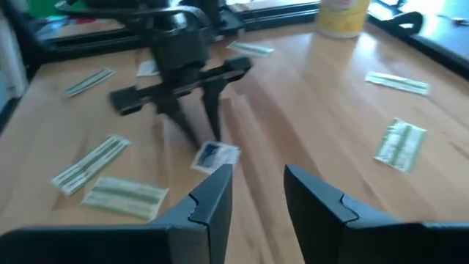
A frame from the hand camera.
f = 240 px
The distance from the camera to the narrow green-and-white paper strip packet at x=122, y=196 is 0.265 metres.
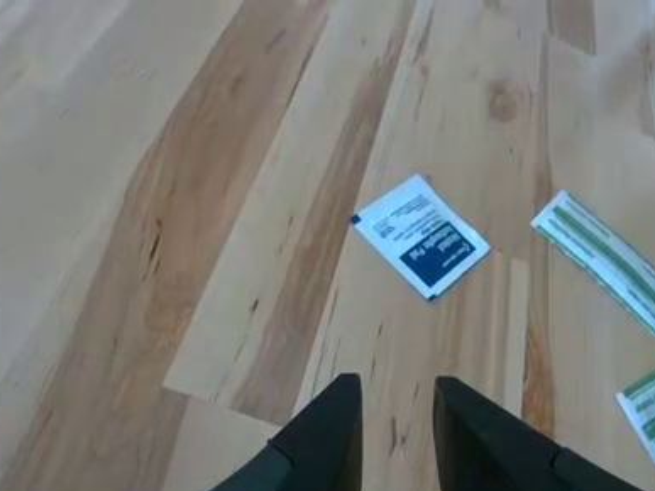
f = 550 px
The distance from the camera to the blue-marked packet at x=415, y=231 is 0.247 metres.
